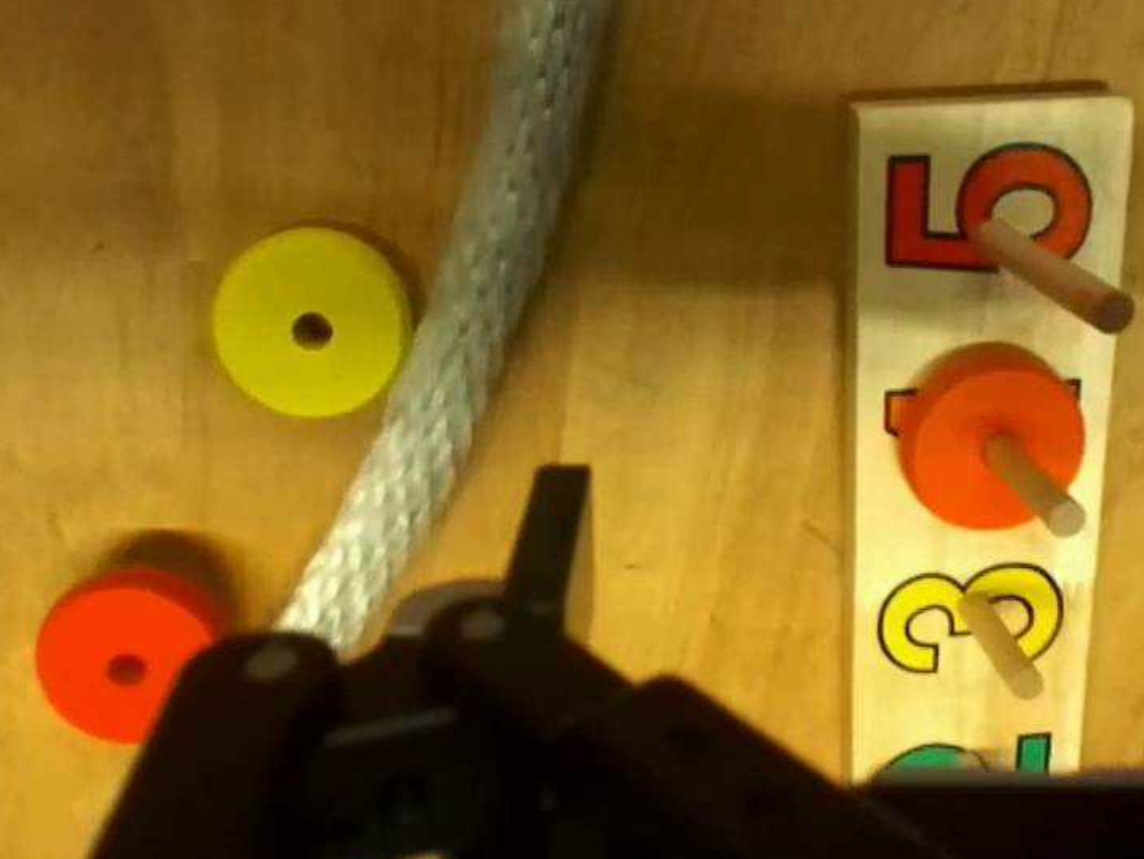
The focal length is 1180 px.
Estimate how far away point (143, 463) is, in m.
0.24
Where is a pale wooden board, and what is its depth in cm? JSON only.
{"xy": [923, 310], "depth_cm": 23.3}
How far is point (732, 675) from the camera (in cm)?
27.0
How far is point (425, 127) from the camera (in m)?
0.22
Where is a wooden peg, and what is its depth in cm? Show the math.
Pixel: (981, 615)
Edges: (965, 594), (1035, 698)
Apparent size = √((1035 - 965)² + (698 - 594)²) = 125 px
Physical size ≈ 2.6 cm
Depth = focal length · physical size / apparent size = 1180 · 2.6 / 125 = 24.5 cm
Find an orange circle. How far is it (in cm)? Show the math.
Pixel: (995, 394)
Edges: (922, 503), (1053, 372)
Apparent size = √((1053 - 922)² + (503 - 372)²) = 185 px
Physical size ≈ 3.7 cm
Depth = focal length · physical size / apparent size = 1180 · 3.7 / 185 = 23.6 cm
